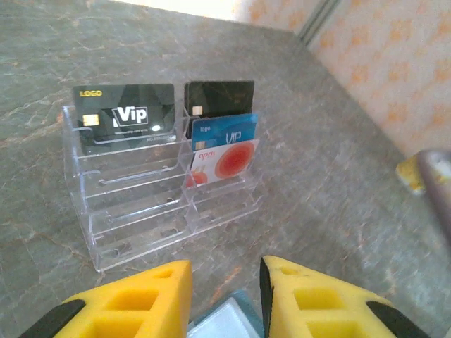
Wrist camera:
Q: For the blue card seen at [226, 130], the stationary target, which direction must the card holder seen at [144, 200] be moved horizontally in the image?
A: right
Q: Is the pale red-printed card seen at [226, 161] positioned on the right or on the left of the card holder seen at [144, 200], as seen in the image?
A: right
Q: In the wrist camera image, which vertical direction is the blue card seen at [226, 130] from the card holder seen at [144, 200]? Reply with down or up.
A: up
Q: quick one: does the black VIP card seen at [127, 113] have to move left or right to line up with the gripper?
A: right
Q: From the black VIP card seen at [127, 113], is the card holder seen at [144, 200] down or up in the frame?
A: down
